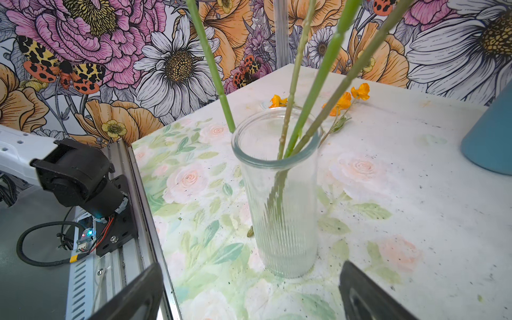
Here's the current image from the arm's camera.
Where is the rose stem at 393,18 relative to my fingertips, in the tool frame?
5.8 cm right, then 10.6 cm up, then 2.7 cm forward.
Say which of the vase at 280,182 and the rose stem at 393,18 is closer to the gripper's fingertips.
The vase.
